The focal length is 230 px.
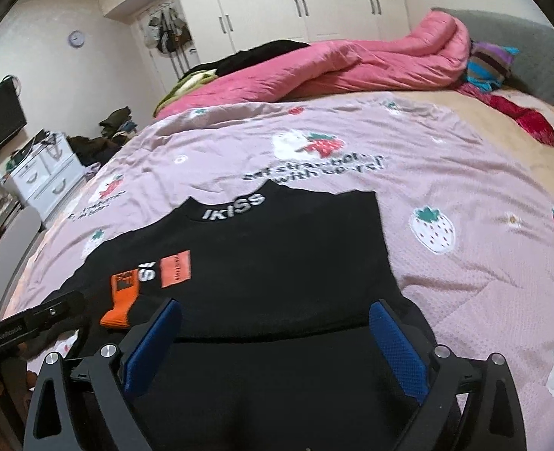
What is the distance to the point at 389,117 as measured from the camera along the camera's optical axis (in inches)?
19.31

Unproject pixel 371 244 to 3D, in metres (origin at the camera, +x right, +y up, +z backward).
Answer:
(0.099, -0.019, -0.229)

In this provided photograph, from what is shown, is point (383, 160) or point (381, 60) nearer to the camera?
point (383, 160)

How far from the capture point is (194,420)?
0.429 ft

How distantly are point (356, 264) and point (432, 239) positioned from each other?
105mm

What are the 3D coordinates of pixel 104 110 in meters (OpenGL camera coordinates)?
(-1.847, 1.274, -1.779)

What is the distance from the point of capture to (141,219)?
38.5cm

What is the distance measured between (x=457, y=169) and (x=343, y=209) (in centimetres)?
22.7

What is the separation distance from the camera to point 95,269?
287mm

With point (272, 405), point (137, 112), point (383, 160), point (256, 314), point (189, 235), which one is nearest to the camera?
point (272, 405)

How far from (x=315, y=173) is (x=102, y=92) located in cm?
275.5

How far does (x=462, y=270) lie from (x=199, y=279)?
0.953ft

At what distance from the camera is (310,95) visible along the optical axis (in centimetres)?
79.8

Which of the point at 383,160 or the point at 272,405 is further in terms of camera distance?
the point at 383,160

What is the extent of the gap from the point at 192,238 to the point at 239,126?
41.2 centimetres

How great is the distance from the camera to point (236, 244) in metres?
0.278

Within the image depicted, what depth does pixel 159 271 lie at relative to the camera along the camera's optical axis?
10.61 inches

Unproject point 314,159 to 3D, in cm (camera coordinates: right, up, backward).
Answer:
(6.6, 11.9, -40.2)

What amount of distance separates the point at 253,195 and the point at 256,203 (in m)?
0.016

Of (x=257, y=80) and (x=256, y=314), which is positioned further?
(x=257, y=80)

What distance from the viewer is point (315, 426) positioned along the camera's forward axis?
0.118 m

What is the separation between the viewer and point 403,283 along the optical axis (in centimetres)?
19.6

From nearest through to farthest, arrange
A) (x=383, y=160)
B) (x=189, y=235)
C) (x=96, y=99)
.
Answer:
(x=189, y=235)
(x=383, y=160)
(x=96, y=99)
